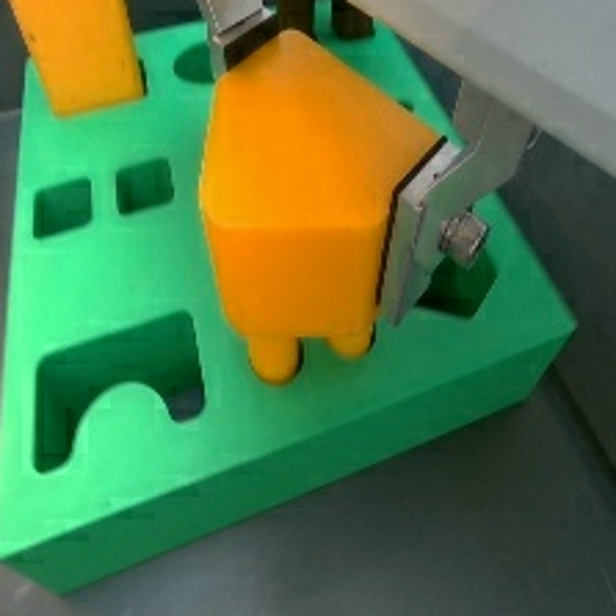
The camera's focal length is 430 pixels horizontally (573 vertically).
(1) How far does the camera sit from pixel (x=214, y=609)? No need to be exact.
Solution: 18 centimeters
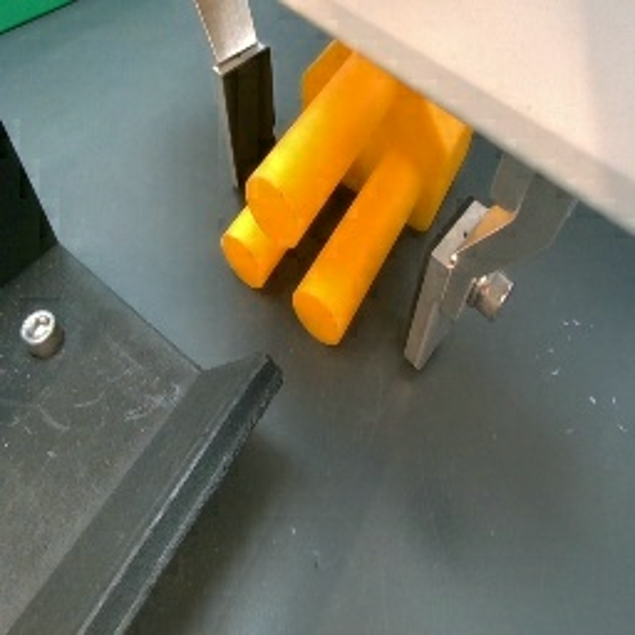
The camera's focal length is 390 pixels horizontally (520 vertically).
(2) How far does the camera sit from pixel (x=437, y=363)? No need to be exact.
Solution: 13 centimeters
